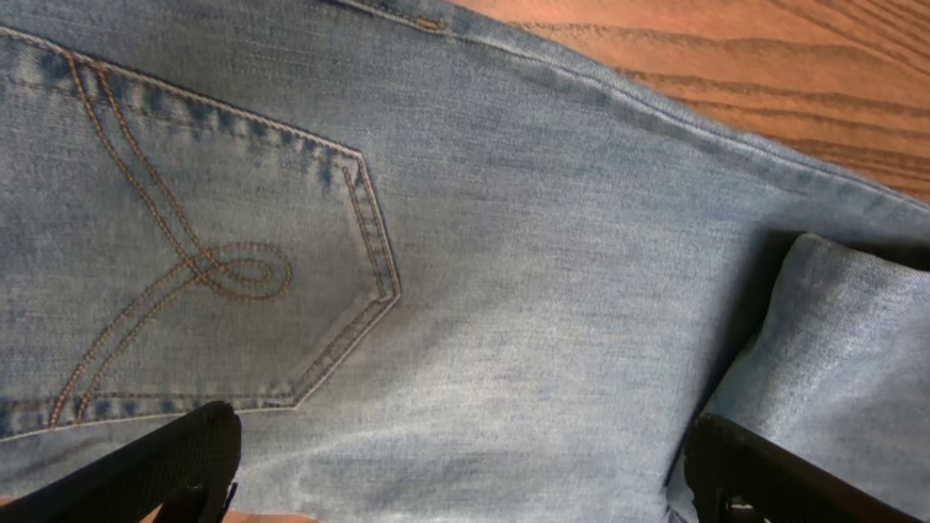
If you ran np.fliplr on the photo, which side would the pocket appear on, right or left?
Right.
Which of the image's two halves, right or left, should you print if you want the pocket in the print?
Left.
